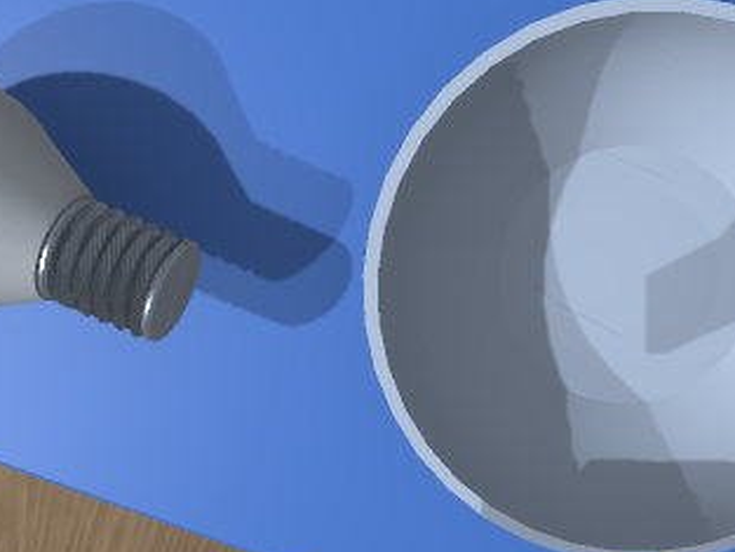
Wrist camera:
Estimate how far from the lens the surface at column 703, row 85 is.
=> Maybe 200 mm.
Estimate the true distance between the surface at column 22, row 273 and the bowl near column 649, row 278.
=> Best guess: 144 mm.
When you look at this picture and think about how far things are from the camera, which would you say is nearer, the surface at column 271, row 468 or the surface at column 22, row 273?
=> It looks like the surface at column 22, row 273 is nearer.
